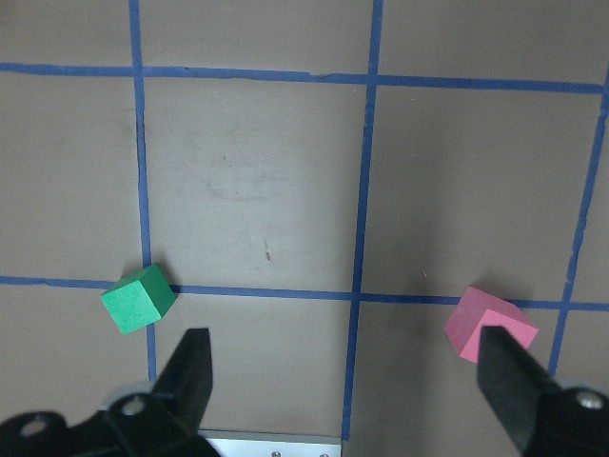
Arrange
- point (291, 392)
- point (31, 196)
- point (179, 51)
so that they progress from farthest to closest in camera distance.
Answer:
point (291, 392) > point (31, 196) > point (179, 51)

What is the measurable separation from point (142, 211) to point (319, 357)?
0.264 metres

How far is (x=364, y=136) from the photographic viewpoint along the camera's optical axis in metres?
0.465

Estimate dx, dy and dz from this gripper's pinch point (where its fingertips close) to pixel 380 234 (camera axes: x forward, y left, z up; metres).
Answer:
(0.333, -0.064, 0.030)

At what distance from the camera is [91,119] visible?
466mm

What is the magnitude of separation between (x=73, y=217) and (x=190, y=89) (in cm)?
19.5

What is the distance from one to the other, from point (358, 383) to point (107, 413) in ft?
1.570

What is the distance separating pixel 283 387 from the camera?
544 mm

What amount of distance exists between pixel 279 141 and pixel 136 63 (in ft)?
0.537

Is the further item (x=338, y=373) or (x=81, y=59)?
(x=338, y=373)

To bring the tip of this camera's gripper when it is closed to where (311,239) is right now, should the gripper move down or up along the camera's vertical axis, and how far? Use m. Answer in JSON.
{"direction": "up", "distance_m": 0.025}

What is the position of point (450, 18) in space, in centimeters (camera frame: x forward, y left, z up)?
(43.5, -13.5, 20.4)

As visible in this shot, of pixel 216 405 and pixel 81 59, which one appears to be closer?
pixel 81 59

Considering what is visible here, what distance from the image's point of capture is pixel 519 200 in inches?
18.85

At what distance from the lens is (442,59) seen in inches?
17.48

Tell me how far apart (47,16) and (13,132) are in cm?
12.5

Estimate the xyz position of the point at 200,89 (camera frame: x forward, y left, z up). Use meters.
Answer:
(0.457, 0.115, 0.142)

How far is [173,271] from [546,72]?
0.448m

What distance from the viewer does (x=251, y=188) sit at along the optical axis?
0.481 meters

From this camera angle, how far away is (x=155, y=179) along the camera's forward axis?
1.580 ft

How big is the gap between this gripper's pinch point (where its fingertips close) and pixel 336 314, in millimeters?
364

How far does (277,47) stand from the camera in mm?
445

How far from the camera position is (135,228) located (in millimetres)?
496

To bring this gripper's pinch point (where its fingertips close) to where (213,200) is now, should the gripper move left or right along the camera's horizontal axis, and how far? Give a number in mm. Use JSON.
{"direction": "left", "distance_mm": 119}

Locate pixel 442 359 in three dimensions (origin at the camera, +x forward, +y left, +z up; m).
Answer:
(0.529, -0.156, -0.157)

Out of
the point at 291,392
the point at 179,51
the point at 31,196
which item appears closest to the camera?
the point at 179,51

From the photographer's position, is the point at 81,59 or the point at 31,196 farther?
the point at 31,196
